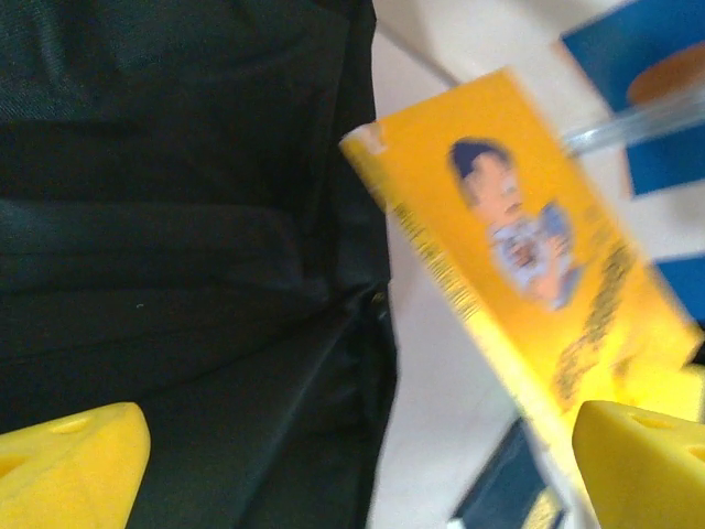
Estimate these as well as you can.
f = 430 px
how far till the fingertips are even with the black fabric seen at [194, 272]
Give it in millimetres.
Something like 116 millimetres.
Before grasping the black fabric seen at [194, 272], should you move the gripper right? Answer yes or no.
No
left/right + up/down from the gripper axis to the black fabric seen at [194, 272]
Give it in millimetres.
The gripper should go 80 millimetres left and 26 millimetres down.
